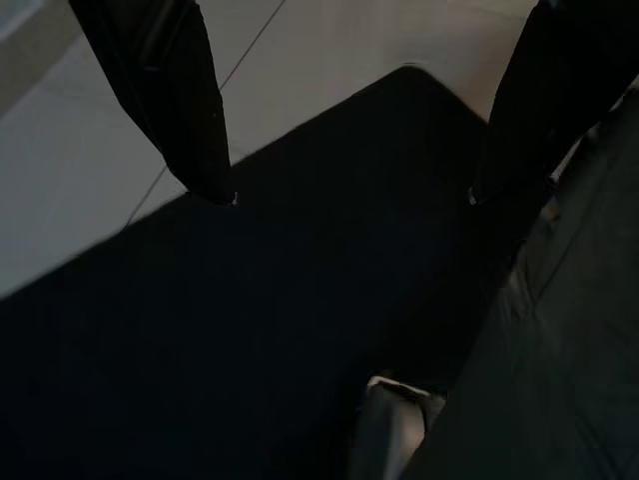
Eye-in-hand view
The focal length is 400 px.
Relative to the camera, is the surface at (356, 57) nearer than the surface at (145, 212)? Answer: nope
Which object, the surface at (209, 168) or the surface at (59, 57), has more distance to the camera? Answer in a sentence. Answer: The more distant is the surface at (59, 57).
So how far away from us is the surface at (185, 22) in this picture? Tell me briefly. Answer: Maybe 72 millimeters.
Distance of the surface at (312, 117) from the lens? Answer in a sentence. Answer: It's roughly 821 millimeters from the lens.
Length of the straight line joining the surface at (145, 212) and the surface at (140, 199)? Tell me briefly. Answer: About 29 millimeters, straight-line.
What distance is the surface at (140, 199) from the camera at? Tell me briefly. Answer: 722 millimeters.
